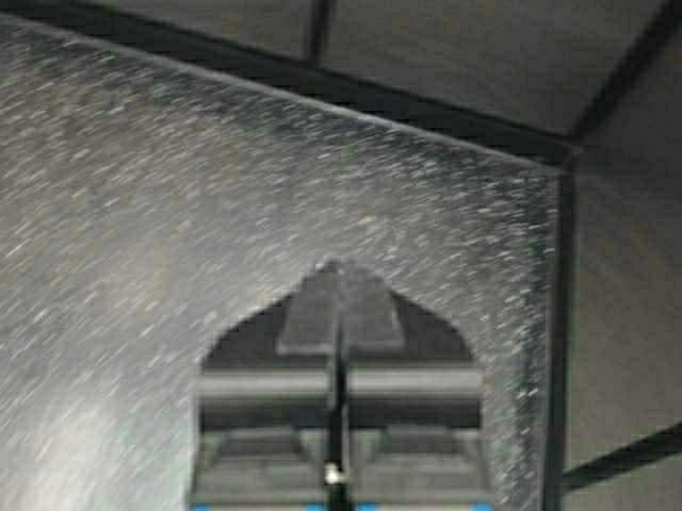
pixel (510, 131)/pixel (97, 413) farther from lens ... pixel (510, 131)
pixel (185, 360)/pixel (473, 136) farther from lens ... pixel (473, 136)
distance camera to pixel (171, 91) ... 127 centimeters
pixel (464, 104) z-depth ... 125 centimeters
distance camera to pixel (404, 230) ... 123 centimeters
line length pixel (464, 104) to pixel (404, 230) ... 26 centimeters
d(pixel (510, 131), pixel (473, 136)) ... 7 centimeters
